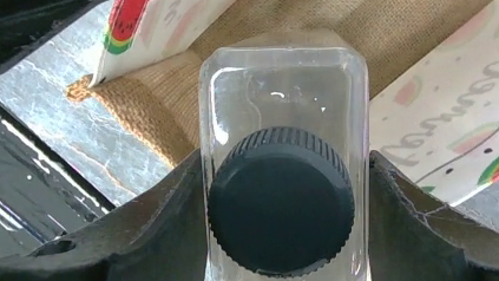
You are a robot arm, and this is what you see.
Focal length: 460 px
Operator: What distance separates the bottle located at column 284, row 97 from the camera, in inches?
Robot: ~5.3 in
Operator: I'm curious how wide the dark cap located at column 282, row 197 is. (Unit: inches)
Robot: ~1.4 in
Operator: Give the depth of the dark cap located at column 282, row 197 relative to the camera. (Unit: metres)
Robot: ~0.114 m
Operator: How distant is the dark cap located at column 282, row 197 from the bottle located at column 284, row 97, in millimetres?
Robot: ~33 mm
